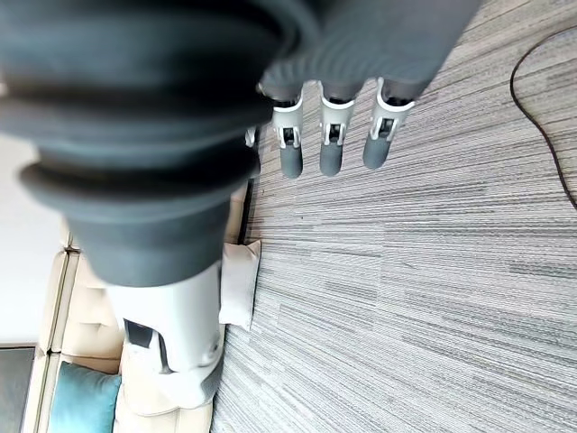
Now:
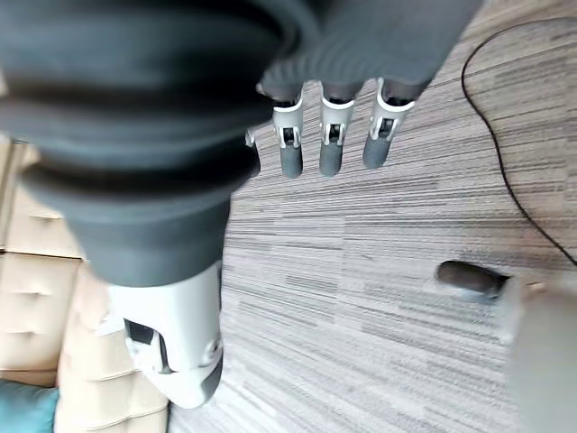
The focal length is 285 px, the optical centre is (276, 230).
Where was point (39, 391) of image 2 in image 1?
[104, 376]
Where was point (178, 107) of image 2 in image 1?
on the gripper
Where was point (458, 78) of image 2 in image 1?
[507, 82]
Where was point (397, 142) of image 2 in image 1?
[441, 147]
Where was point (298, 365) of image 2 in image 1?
[337, 371]
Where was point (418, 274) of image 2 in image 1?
[463, 284]
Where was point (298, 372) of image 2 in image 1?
[337, 378]
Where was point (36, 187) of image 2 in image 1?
on the gripper
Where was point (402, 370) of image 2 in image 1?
[444, 383]
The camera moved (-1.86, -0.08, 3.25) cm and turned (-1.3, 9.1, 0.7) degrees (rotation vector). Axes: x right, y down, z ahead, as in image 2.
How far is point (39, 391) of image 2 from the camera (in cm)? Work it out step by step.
In image 1: (104, 376)
Lens distortion: small
With the camera's turn undone = (104, 376) rotated by (1.3, -9.1, -0.7) degrees = (40, 387)
Parallax in y = 387 - 391 = -4 px, too small to triangulate
Estimated depth: about 129.9 cm
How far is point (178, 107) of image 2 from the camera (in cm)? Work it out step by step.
In image 1: it moves with the camera, so can't triangulate
Estimated depth: about 5.5 cm
